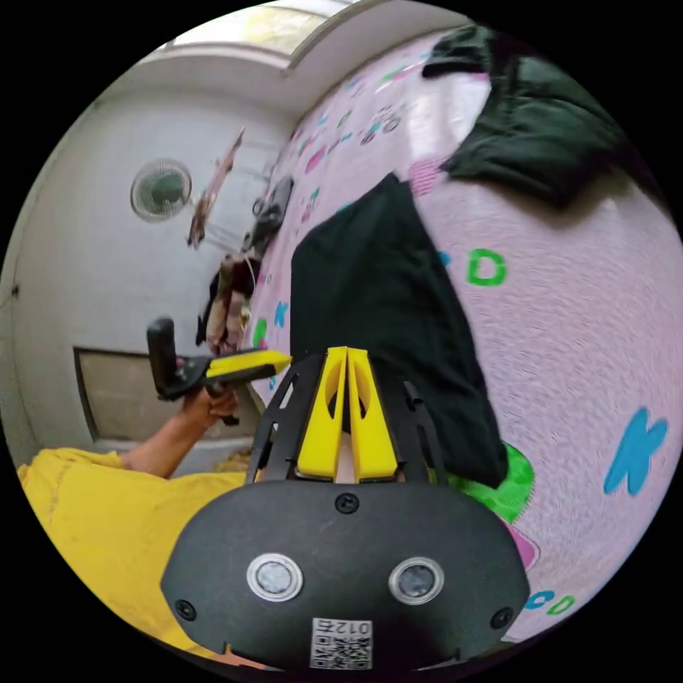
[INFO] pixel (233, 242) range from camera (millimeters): 1047
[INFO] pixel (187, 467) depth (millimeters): 1142
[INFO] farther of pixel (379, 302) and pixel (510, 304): pixel (379, 302)
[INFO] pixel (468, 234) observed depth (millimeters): 140
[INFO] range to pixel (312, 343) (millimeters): 258
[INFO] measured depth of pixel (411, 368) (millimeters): 156
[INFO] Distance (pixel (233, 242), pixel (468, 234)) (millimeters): 1339
